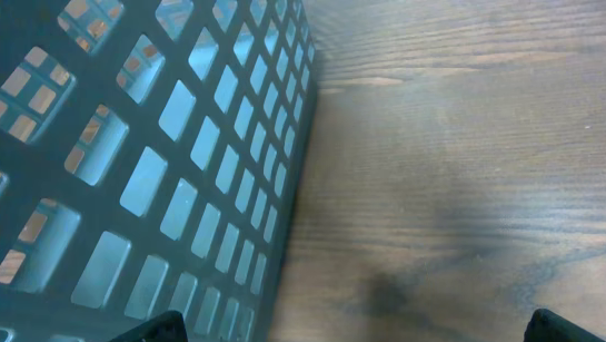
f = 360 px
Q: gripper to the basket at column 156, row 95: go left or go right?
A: left
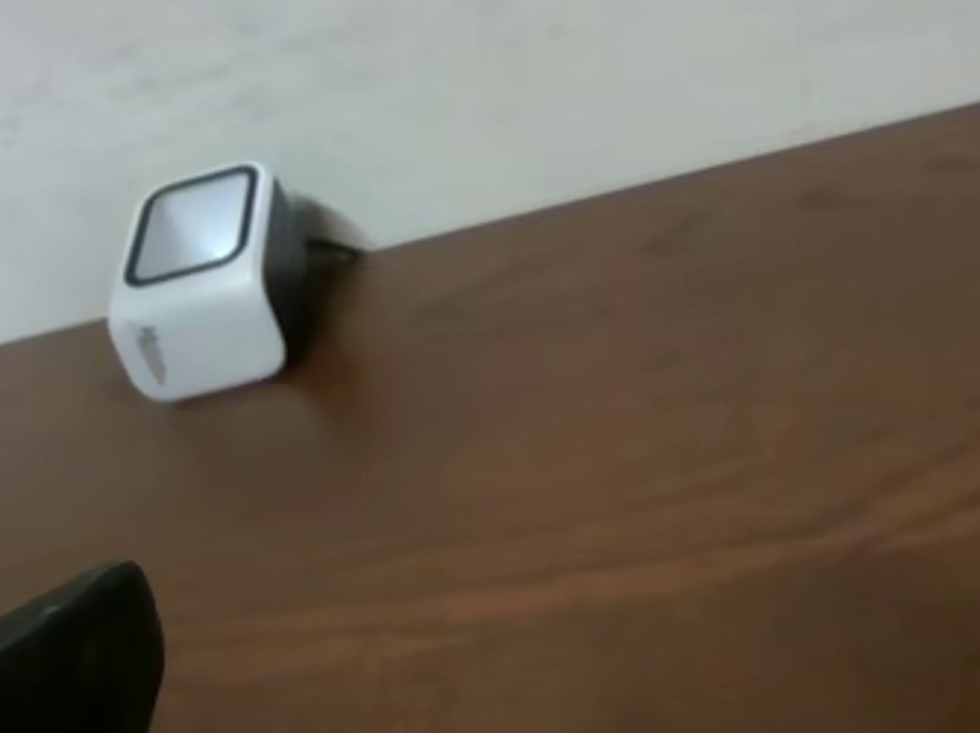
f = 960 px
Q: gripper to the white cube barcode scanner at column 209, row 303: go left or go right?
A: left
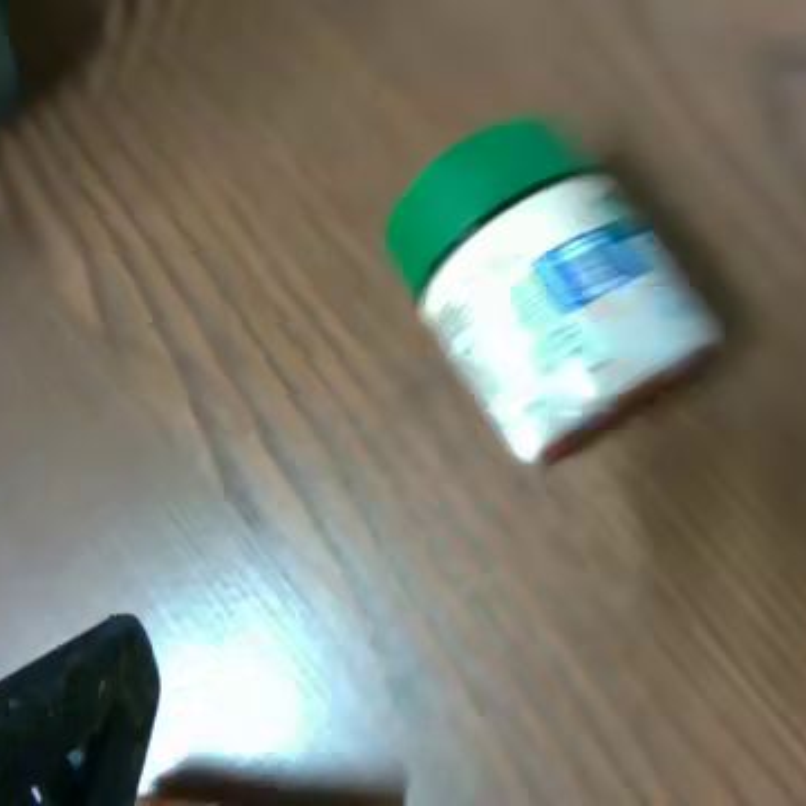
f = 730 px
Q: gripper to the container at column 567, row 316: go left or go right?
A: right
